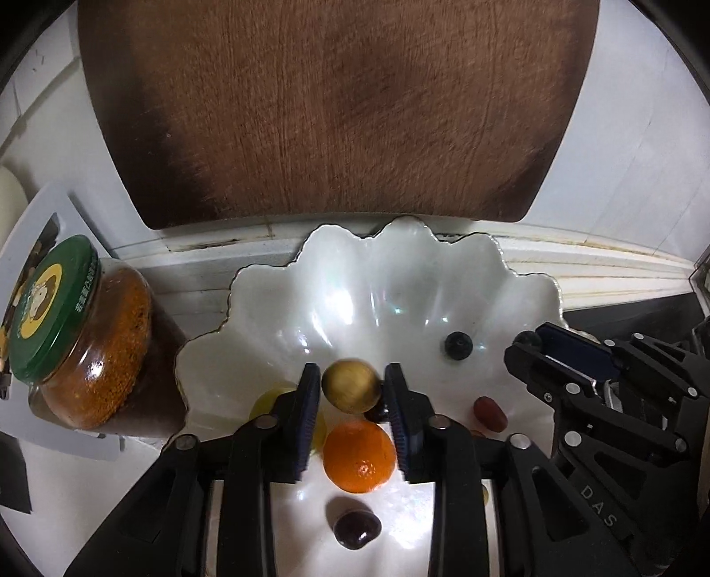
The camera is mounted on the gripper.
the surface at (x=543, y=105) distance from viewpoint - 4 inches
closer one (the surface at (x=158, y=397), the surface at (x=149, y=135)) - the surface at (x=149, y=135)
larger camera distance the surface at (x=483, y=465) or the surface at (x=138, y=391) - the surface at (x=138, y=391)
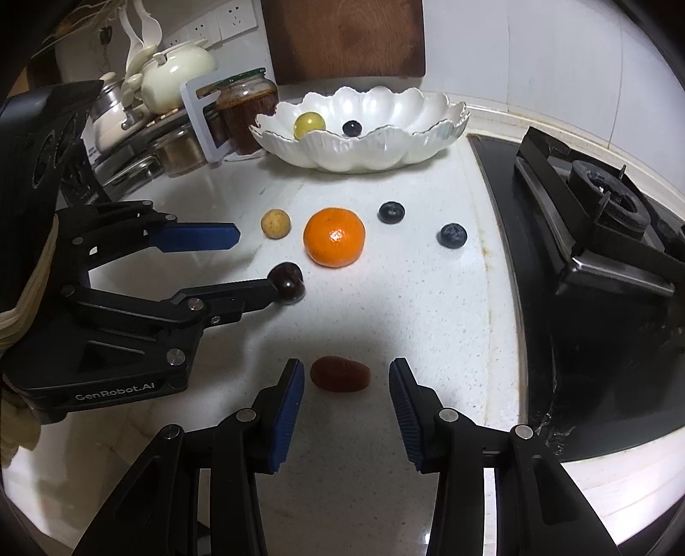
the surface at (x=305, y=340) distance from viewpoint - 6 inches
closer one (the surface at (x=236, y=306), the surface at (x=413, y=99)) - the surface at (x=236, y=306)
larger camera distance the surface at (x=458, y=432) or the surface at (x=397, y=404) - the surface at (x=397, y=404)
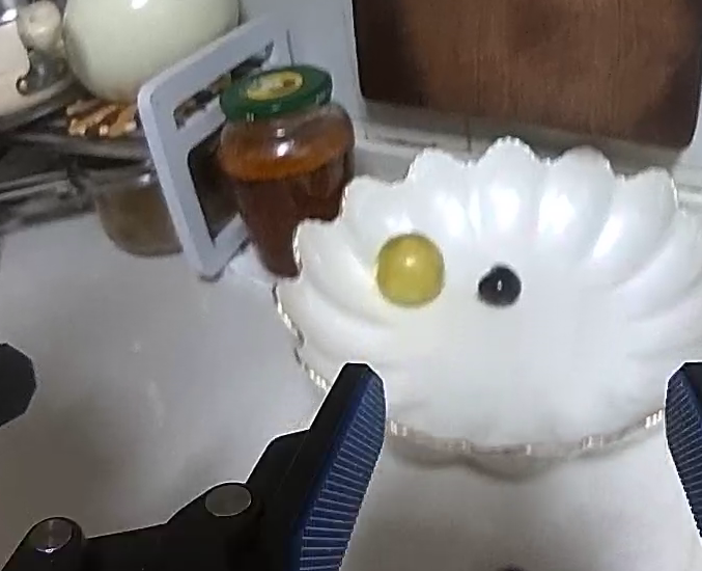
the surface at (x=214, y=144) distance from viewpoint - 19 inches
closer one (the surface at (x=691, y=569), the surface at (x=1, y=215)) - the surface at (x=691, y=569)
